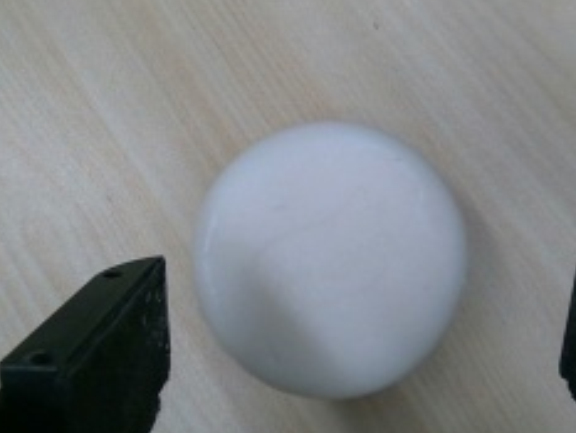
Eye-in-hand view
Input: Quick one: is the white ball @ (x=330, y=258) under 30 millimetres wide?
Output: No.
